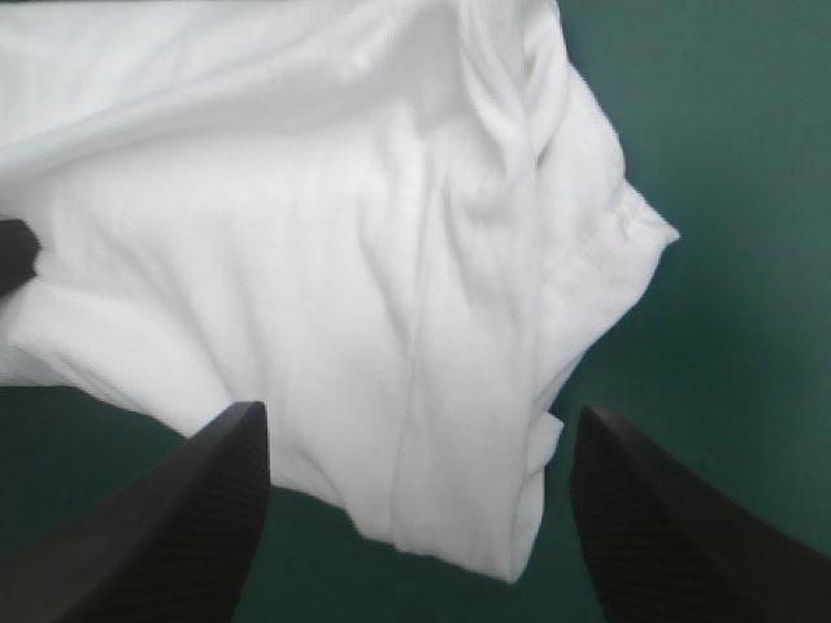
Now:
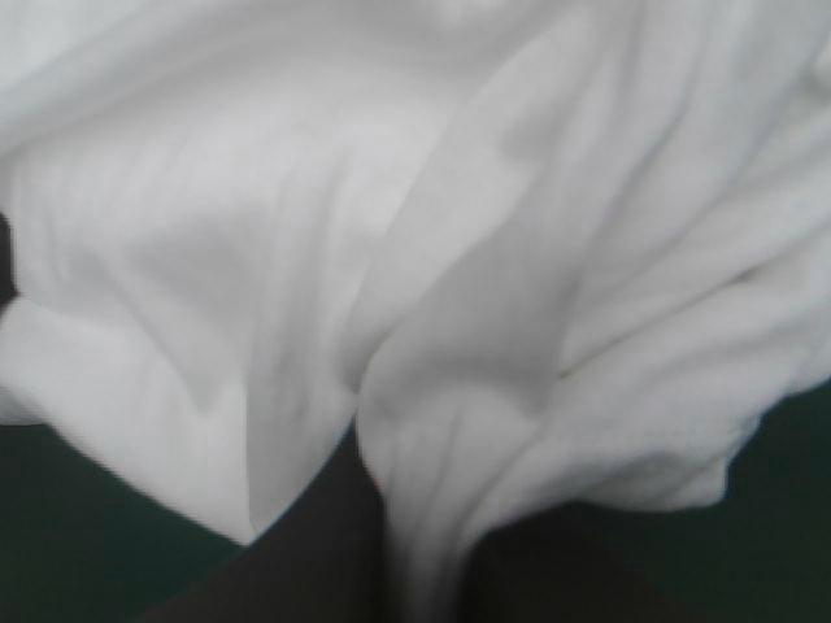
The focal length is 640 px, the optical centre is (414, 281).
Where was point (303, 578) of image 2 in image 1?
on the gripper
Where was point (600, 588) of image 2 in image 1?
on the gripper
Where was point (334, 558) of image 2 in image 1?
on the gripper
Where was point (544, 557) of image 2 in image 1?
on the gripper
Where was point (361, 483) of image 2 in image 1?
on the gripper
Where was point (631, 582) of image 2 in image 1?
on the gripper
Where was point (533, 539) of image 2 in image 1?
on the gripper
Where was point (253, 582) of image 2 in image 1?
on the gripper
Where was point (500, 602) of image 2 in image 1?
on the gripper
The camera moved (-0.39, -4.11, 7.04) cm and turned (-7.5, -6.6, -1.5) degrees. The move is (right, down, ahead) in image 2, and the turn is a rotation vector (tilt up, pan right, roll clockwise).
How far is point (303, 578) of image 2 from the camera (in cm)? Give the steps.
In image 1: it moves with the camera, so can't triangulate
Depth ~ 6.6 cm
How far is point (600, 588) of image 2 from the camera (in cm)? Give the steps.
In image 1: it moves with the camera, so can't triangulate
Depth ~ 6.5 cm
